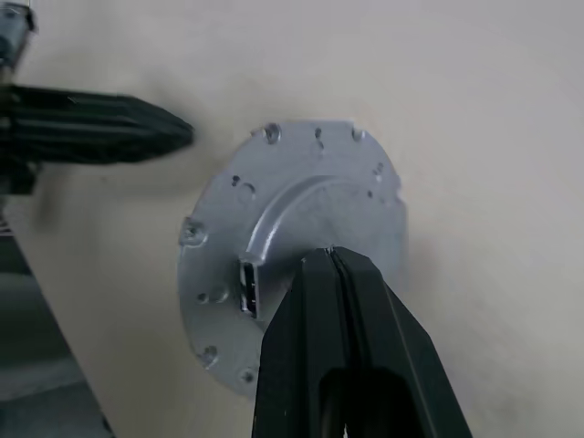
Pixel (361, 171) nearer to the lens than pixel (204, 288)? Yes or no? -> no
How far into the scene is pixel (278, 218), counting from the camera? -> 3.9 inches.
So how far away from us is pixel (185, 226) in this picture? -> The camera is 3.7 inches from pixel (185, 226).
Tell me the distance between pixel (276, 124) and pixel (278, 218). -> That's roughly 1.1 inches.
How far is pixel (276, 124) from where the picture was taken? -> Pixel (276, 124) sits about 4.0 inches away.
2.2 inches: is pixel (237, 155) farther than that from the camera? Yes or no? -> yes
